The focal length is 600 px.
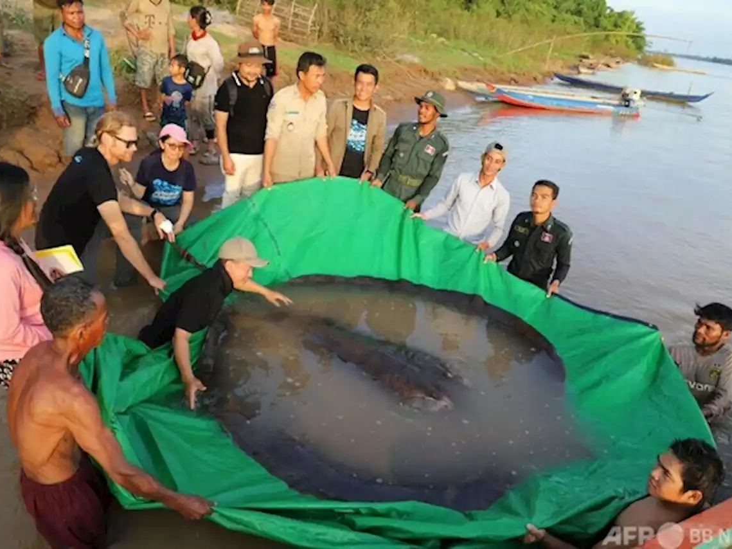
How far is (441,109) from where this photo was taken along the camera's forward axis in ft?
15.3

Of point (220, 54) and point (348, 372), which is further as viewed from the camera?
point (220, 54)

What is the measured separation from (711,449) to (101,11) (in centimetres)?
1250

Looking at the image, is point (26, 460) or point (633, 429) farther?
point (633, 429)

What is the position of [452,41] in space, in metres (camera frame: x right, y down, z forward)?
(3.21, -8.62, 22.10)

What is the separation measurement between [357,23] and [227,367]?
13.4 meters

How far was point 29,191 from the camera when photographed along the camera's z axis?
2.47 m

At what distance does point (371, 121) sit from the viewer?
4.99 m

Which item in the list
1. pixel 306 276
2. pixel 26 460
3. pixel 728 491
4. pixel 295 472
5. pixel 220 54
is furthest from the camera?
pixel 220 54

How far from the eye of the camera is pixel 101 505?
2.54 metres

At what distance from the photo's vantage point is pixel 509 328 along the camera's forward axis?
436 cm

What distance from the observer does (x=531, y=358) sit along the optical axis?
4.11 metres

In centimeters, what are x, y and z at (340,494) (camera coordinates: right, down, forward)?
(-12, 103, 277)

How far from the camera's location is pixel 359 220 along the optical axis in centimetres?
474

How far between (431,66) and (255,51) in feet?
43.3

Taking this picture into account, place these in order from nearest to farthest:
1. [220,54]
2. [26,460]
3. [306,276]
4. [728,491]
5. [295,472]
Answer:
1. [26,460]
2. [295,472]
3. [728,491]
4. [306,276]
5. [220,54]

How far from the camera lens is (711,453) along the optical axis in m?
2.39

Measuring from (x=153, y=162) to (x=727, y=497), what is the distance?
174 inches

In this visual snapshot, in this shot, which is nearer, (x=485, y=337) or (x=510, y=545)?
(x=510, y=545)

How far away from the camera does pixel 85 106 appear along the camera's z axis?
5.04 meters

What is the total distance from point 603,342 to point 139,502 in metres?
2.92

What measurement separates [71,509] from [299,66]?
3501mm

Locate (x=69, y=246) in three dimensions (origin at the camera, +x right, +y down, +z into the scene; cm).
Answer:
(-152, -14, 303)
